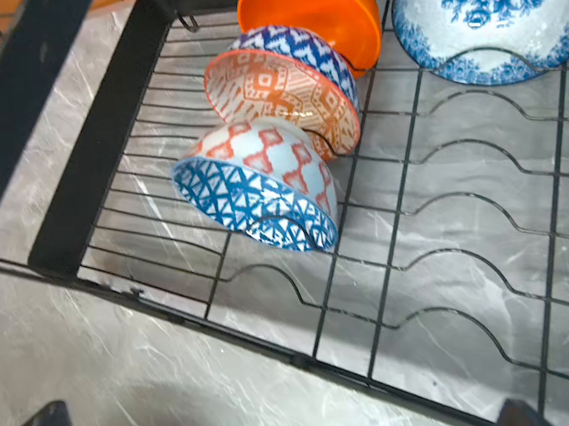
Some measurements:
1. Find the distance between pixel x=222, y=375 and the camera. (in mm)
Its depth is about 335 millimetres.
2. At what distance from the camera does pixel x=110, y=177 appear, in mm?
413 millimetres or so.
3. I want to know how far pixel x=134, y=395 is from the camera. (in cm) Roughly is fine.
Depth: 36 centimetres.
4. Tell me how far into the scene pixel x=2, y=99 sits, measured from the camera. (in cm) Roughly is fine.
12 centimetres from the camera.
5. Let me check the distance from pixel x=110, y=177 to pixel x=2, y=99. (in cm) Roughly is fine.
About 31 centimetres.
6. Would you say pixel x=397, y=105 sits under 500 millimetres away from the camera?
yes
